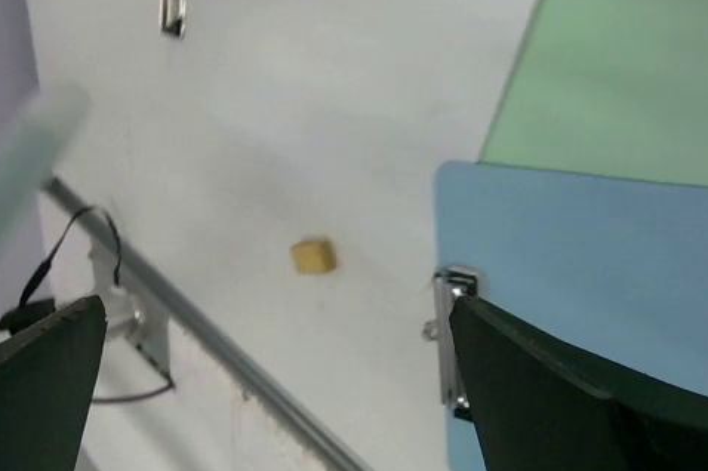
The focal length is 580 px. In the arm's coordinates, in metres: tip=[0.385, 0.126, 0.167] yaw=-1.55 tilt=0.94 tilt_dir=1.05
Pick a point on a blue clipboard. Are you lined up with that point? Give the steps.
Blue clipboard: pixel (630, 270)
Spot straight below the gripper: (588, 165)
Offset right in the image ~ 0.026 m
Offset up in the image ~ -0.042 m
Image right, in the arm's axes = (cos(yaw), sin(yaw)) = (cos(-1.55), sin(-1.55)) = (0.021, -1.000)
Image up, in the arm's axes = (-sin(yaw), cos(yaw)) = (1.000, 0.021)
Move = offset right * image right + offset up * image up = 0.026 * (0.021, -1.000) + (-0.042) * (1.000, 0.021) = (-0.041, -0.027) m
Target = tip + move = (0.385, 0.126) + (-0.041, -0.027) = (0.344, 0.099) m
Distance to move = sqrt((-0.041)**2 + (-0.027)**2) = 0.049 m
Lined up (within 0.02 m)? 0.049 >= 0.02, so no
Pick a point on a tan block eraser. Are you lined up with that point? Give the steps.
Tan block eraser: pixel (314, 258)
Spot straight below the gripper: (588, 165)
Offset right in the image ~ -0.166 m
Offset up in the image ~ -0.107 m
Image right, in the arm's axes = (cos(yaw), sin(yaw)) = (cos(-1.55), sin(-1.55)) = (0.021, -1.000)
Image up, in the arm's axes = (-sin(yaw), cos(yaw)) = (1.000, 0.021)
Move = offset right * image right + offset up * image up = -0.166 * (0.021, -1.000) + (-0.107) * (1.000, 0.021) = (-0.110, 0.164) m
Target = tip + move = (0.385, 0.126) + (-0.110, 0.164) = (0.275, 0.290) m
Distance to move = sqrt((-0.110)**2 + 0.164**2) = 0.197 m
Lined up (within 0.02 m)? 0.197 >= 0.02, so no
